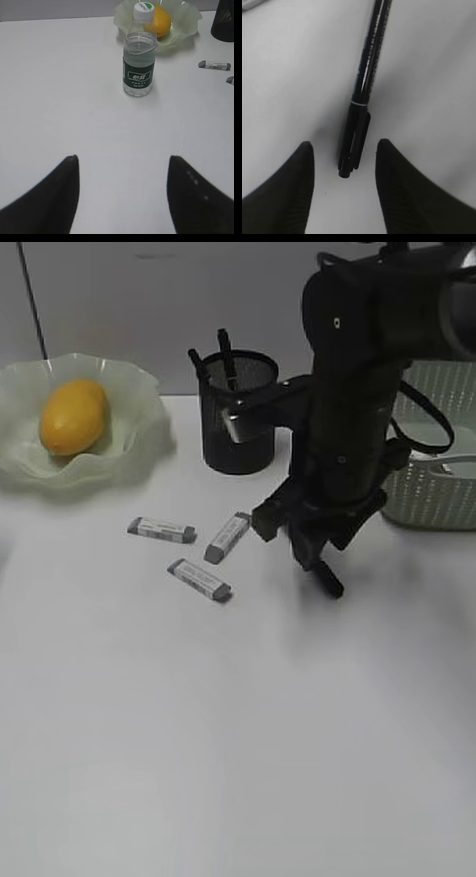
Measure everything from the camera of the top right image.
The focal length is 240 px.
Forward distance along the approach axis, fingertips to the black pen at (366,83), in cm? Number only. 1.9
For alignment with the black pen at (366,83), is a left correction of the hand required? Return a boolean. false
